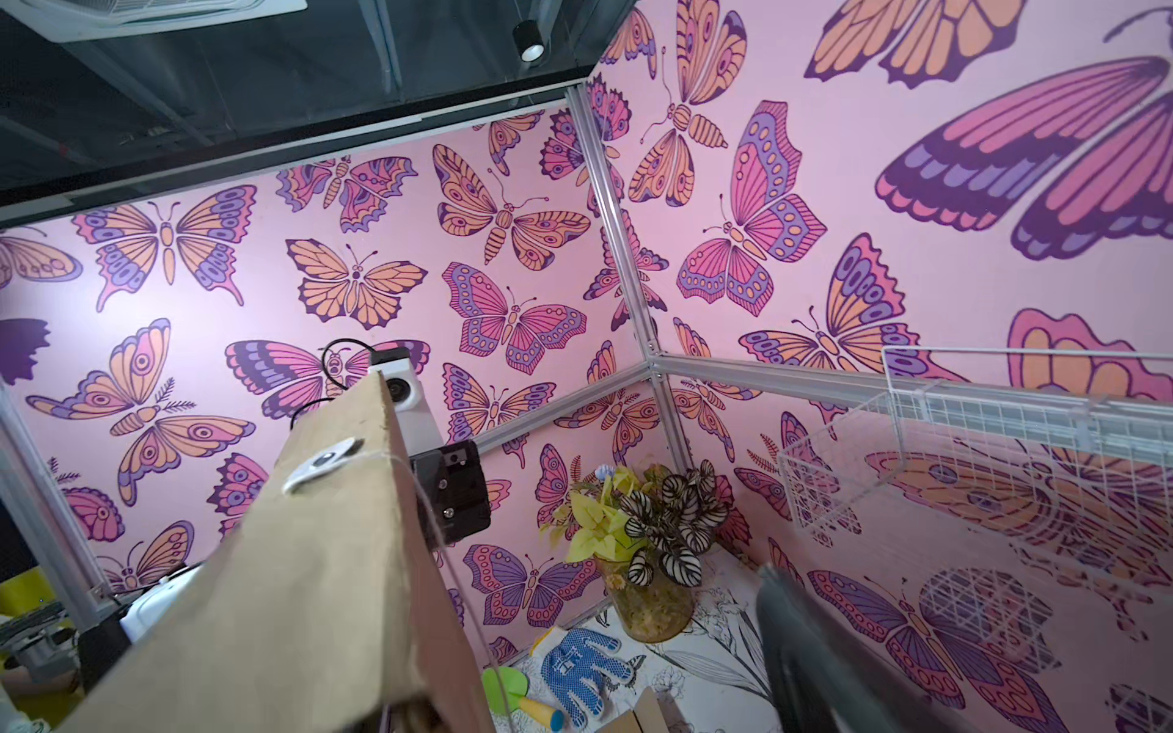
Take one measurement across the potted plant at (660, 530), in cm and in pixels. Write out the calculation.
True size ≈ 24.8 cm
Edge pixels: (604, 577), (715, 486)
Size in the image = √((715 - 604)² + (577 - 486)²) = 144 px
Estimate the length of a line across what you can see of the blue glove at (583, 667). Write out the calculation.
True size ≈ 13.5 cm
Edge pixels: (551, 689), (619, 644)
Size in the image = √((619 - 551)² + (689 - 644)²) = 82 px
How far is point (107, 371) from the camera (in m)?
0.640
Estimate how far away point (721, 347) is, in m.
0.695
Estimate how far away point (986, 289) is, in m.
0.345
